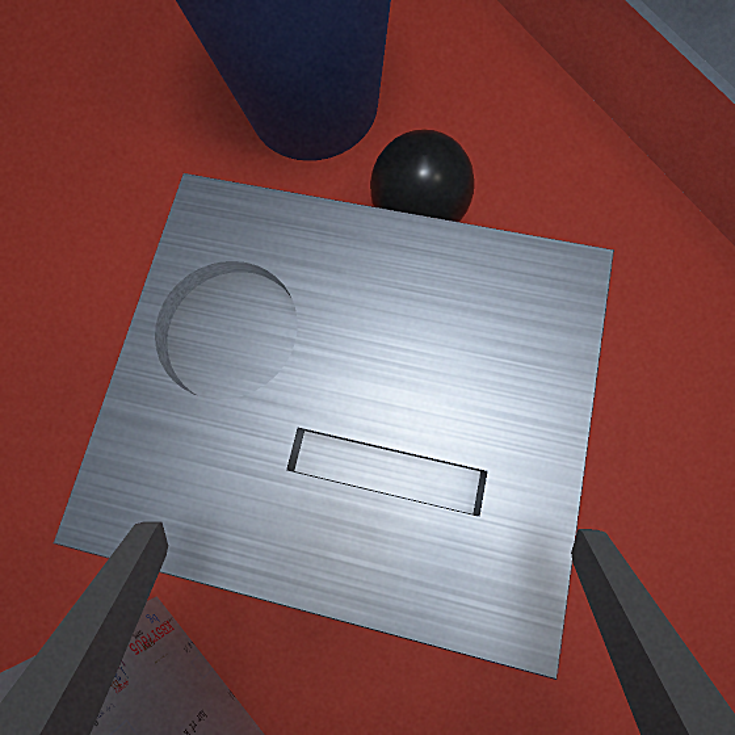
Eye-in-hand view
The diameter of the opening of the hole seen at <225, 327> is 48 mm.
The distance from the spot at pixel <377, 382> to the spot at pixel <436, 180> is 82 mm.
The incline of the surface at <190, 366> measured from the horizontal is 0 deg.
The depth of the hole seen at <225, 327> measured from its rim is 9 mm.
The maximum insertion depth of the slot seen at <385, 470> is 13 mm.
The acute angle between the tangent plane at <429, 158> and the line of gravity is 82 deg.
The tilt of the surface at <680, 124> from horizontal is 90 deg.
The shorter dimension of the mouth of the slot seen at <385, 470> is 14 mm.
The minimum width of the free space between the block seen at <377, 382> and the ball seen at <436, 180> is 8 mm.
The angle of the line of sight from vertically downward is 13 deg.
